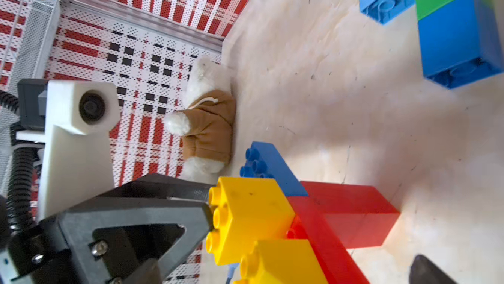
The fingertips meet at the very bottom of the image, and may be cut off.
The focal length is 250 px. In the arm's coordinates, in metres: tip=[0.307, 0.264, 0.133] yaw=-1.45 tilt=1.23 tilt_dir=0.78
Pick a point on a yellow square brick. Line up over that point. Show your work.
Yellow square brick: pixel (253, 213)
Spot straight below the gripper: (340, 272)
Offset right in the image ≈ -0.031 m
Offset up in the image ≈ 0.024 m
Image right, in the arm's axes = (cos(yaw), sin(yaw)) = (cos(-1.45), sin(-1.45)) = (0.121, -0.993)
Image up, in the arm's axes = (-sin(yaw), cos(yaw)) = (0.993, 0.121)
Move = offset right × image right + offset up × image up = -0.031 × (0.121, -0.993) + 0.024 × (0.993, 0.121) = (0.020, 0.034) m
New position = tip + move = (0.307, 0.264) + (0.020, 0.034) = (0.327, 0.298) m
Length of the move = √(0.020² + 0.034²) = 0.039 m
Lined up already (within 0.02 m)? 0.039 ≥ 0.02, so no
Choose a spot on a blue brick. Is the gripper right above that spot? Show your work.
Blue brick: pixel (461, 52)
Spot straight below the gripper: (340, 272)
Offset right in the image ≈ 0.043 m
Offset up in the image ≈ 0.104 m
Image right, in the arm's axes = (cos(yaw), sin(yaw)) = (cos(-1.45), sin(-1.45)) = (0.121, -0.993)
Image up, in the arm's axes = (-sin(yaw), cos(yaw)) = (0.993, 0.121)
Move = offset right × image right + offset up × image up = 0.043 × (0.121, -0.993) + 0.104 × (0.993, 0.121) = (0.108, -0.030) m
New position = tip + move = (0.307, 0.264) + (0.108, -0.030) = (0.415, 0.234) m
Length of the move = √(0.108² + (-0.030)²) = 0.112 m
Lined up (within 0.02 m)? 0.112 ≥ 0.02, so no
